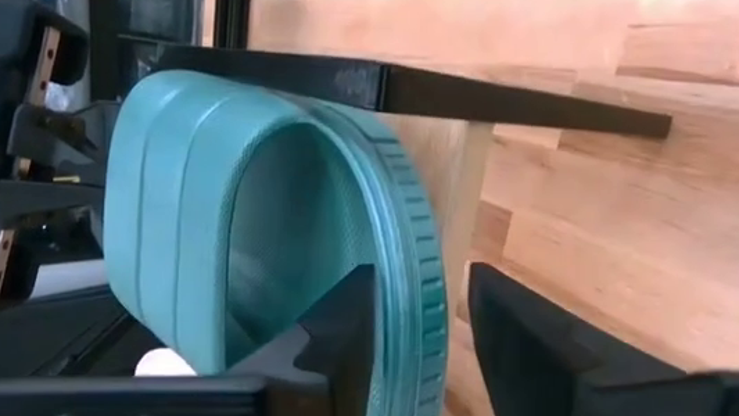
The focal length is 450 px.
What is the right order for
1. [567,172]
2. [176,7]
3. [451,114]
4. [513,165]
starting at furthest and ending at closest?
1. [176,7]
2. [513,165]
3. [567,172]
4. [451,114]

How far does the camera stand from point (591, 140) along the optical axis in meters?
0.242

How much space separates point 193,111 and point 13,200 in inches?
7.80

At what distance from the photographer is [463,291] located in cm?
31.7

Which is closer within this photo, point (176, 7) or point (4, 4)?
point (4, 4)

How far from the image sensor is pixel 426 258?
10.9 cm

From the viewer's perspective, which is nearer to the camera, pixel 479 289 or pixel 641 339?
pixel 479 289

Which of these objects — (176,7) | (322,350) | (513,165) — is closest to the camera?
(322,350)

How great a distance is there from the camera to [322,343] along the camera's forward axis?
0.067m

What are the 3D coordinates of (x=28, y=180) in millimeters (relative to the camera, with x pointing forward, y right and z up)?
(274, -205, 16)

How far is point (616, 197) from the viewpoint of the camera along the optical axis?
23.2cm

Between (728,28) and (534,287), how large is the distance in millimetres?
164

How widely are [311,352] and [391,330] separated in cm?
4.6

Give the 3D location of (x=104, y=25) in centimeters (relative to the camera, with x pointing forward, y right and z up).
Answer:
(86.6, -50.7, 35.0)

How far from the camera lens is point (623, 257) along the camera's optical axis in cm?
23.1

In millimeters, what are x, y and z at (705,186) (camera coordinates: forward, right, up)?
(200, 155, 10)

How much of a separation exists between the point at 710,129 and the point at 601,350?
19.0cm

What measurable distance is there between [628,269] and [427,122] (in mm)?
164

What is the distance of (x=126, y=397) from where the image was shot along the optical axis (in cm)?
3.5

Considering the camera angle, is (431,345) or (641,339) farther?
(641,339)

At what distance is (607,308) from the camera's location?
0.782ft

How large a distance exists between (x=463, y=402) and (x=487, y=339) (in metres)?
0.266

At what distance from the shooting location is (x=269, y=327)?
0.556 feet
